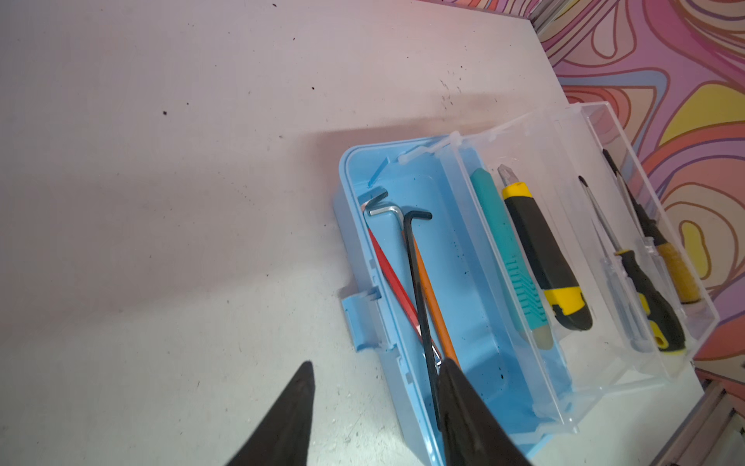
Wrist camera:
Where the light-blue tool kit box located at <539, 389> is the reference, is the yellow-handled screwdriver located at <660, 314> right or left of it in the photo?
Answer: Right
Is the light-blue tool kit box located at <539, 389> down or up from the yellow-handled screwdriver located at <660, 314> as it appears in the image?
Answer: Down
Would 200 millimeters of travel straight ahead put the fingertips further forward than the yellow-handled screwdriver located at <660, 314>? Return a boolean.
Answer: True
